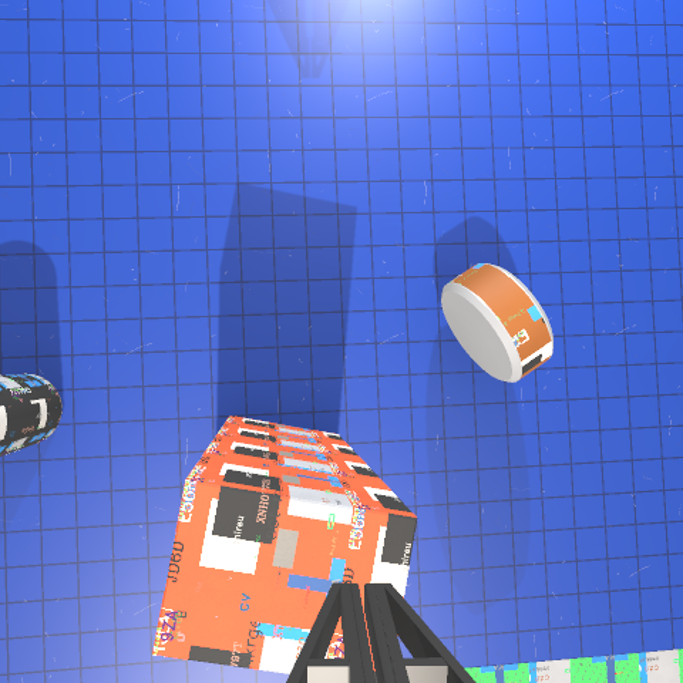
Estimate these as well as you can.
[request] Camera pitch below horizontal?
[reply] 82 deg
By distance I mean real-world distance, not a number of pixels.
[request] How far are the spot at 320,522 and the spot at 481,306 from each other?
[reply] 21.4 cm
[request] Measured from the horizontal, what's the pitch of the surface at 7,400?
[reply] 90 deg
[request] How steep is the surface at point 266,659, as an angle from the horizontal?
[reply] 0 deg
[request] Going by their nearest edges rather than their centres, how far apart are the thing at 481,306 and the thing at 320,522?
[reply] 11.9 cm
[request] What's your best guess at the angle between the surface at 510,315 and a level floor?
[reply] 8 deg
